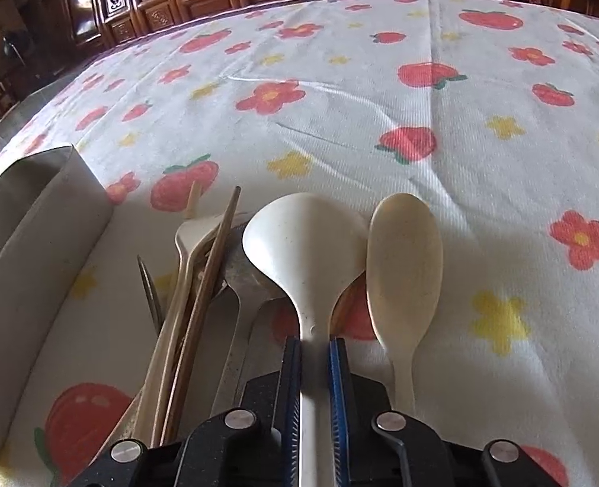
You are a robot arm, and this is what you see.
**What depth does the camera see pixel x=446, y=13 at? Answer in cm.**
35.0 cm, roughly.

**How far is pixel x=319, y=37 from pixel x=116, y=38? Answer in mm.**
1445 mm or so.

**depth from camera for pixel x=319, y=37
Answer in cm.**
34.9 cm or so.

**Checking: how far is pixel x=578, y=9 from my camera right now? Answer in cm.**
37.1 cm from the camera.

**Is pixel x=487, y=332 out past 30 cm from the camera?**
no

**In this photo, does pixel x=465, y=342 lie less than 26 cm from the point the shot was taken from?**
yes

